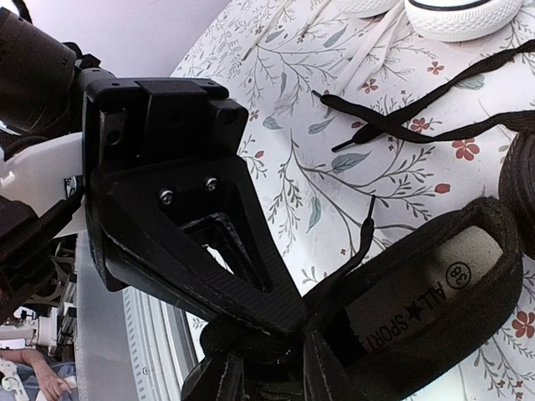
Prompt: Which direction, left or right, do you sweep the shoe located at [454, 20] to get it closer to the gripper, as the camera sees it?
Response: left

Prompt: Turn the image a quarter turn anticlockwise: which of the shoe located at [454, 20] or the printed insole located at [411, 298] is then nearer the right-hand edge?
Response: the printed insole

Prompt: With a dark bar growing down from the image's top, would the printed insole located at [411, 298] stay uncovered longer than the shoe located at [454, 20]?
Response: yes

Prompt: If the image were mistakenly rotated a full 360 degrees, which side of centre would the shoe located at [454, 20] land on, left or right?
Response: right

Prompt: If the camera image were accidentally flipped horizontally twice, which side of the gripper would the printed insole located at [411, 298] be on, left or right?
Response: right

